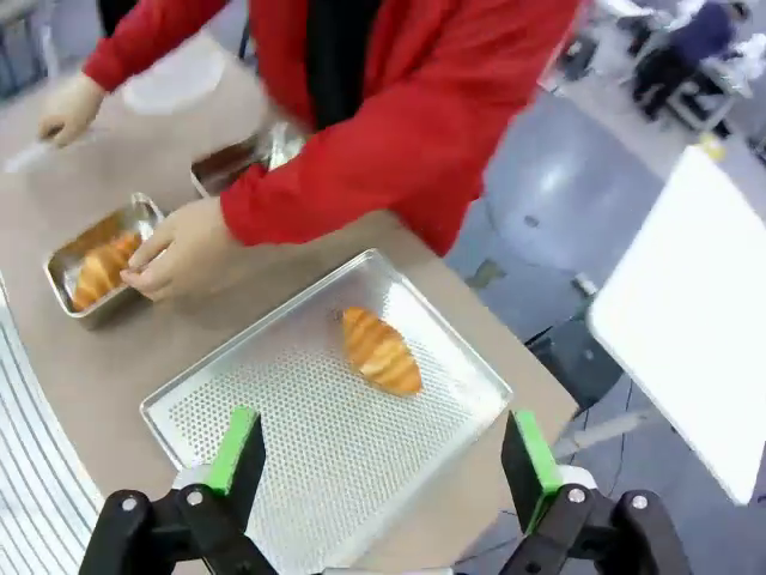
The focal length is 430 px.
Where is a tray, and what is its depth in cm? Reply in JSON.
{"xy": [301, 449], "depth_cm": 50.1}
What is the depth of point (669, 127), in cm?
337.9
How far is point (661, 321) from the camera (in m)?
0.765
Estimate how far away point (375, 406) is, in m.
0.551
